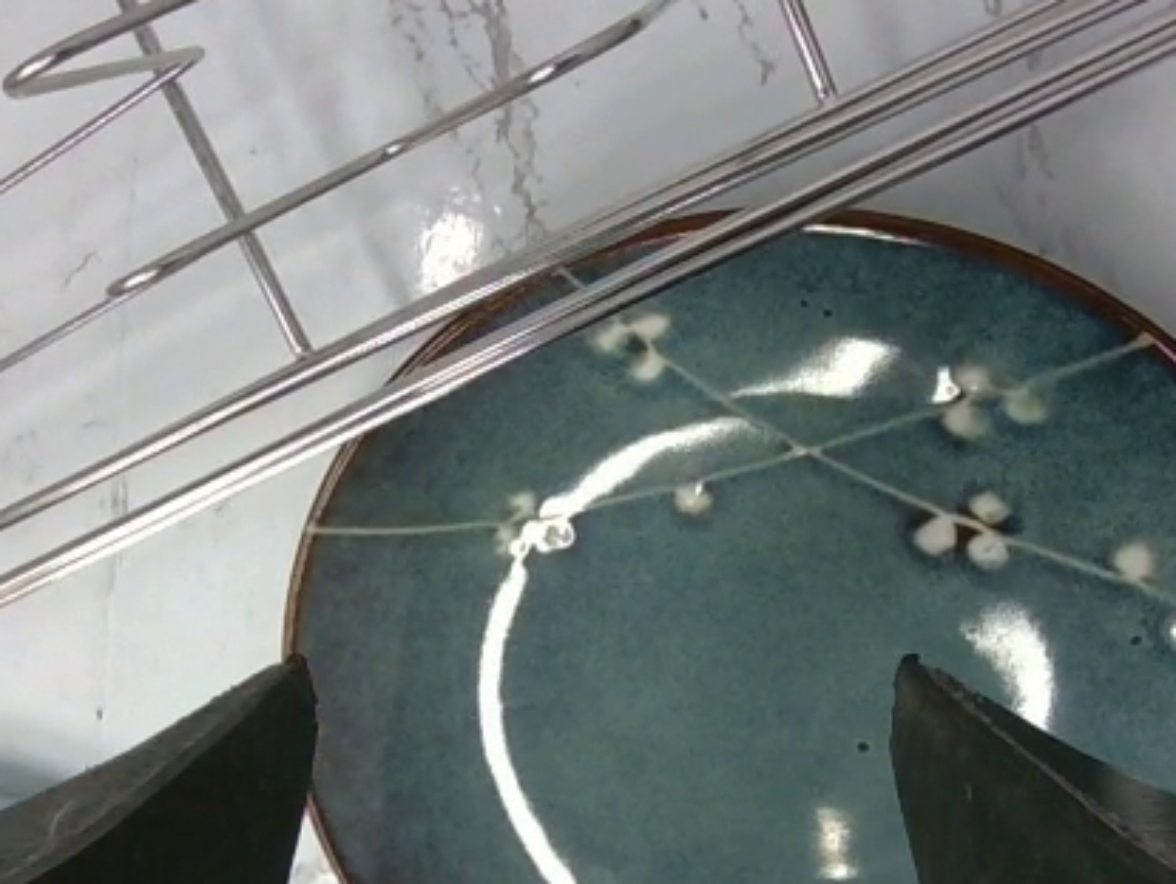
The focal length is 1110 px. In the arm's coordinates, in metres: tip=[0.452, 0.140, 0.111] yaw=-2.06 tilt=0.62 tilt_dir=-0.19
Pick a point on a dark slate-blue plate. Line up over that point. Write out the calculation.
Dark slate-blue plate: at (614, 592)
Going straight down, the gripper lands at: (690, 528)
Offset right in the image ≈ -0.017 m
Offset up in the image ≈ -0.015 m
Image right, in the arm's axes = (cos(yaw), sin(yaw)) = (cos(-2.06), sin(-2.06)) = (-0.470, -0.883)
Image up, in the arm's axes = (-sin(yaw), cos(yaw)) = (0.883, -0.470)
Move = offset right × image right + offset up × image up = -0.017 × (-0.470, -0.883) + (-0.015) × (0.883, -0.470) = (-0.005, 0.022) m
New position = tip + move = (0.452, 0.140) + (-0.005, 0.022) = (0.447, 0.162) m
Length of the move = √((-0.005)² + 0.022²) = 0.023 m
Lined up to begin with (within 0.02 m)? 0.023 ≥ 0.02, so no
